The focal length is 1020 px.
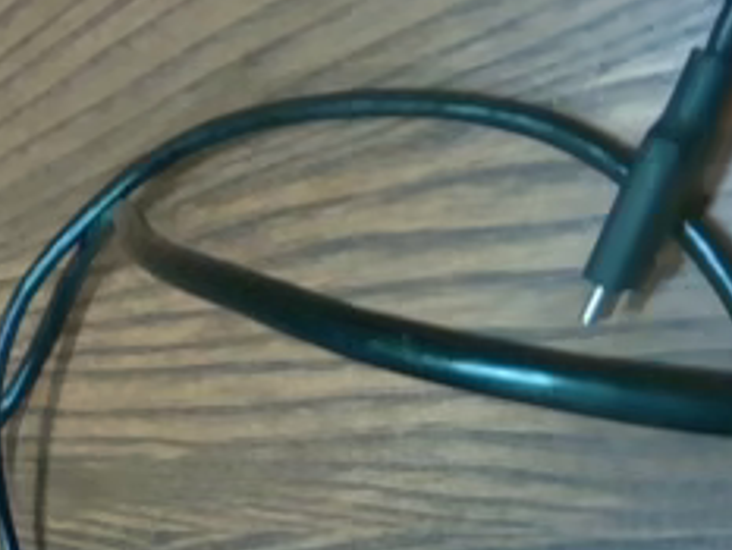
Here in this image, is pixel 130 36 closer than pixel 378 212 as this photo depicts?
No

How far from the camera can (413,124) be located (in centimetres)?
19.0

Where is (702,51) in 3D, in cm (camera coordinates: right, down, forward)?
(4.4, -3.0, 15.2)

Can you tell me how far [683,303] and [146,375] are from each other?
0.398 ft

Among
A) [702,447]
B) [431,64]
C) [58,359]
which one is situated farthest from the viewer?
[58,359]

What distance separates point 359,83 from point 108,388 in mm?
101

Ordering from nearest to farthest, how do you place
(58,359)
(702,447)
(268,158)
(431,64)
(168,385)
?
(702,447)
(431,64)
(268,158)
(168,385)
(58,359)

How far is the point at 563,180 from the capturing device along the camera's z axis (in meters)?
0.176

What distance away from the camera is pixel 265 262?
0.699 feet

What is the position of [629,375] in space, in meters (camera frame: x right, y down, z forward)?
(0.020, 0.008, 0.088)

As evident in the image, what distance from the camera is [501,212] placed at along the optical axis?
18.2 centimetres

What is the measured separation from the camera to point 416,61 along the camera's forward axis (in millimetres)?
189

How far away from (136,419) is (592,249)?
0.117 metres

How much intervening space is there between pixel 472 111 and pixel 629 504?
6.9 centimetres

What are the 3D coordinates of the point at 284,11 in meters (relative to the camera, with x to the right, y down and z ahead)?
(-0.017, -0.052, 0.204)

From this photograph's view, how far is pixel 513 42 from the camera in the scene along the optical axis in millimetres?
179

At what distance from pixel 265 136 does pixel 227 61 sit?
19 millimetres

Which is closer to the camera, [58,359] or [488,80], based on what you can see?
[488,80]

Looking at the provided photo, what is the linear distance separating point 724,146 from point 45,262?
139 mm

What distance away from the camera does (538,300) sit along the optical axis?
0.589ft

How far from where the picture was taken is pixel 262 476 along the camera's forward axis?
21.8cm

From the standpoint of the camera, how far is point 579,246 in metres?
0.175

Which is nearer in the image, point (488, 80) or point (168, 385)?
point (488, 80)
